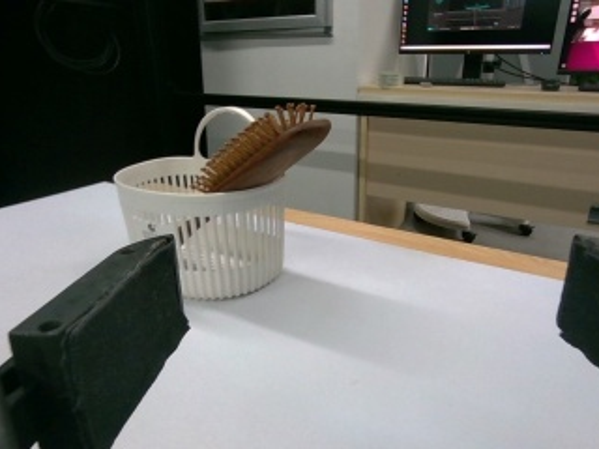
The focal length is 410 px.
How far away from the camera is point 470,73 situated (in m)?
1.69

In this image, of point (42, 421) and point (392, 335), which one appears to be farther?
point (392, 335)

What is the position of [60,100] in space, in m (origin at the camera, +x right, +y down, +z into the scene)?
(-0.821, -0.431, 1.467)

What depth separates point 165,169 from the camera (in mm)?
447

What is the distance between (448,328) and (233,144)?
0.740 feet

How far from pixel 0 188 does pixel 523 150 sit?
1699 mm

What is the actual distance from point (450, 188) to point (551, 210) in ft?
1.11

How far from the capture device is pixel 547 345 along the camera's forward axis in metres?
0.29

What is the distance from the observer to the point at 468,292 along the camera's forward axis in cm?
36.4

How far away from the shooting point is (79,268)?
1.426 ft

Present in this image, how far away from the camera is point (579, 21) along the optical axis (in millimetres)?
1319

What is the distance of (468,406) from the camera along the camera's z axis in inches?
9.55

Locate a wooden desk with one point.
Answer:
(538,131)

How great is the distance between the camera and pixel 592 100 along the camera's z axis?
3.508 feet

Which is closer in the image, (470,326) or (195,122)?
(470,326)

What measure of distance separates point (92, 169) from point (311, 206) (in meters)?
0.86

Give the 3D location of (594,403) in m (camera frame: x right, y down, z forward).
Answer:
(0.185, 0.113, 0.239)
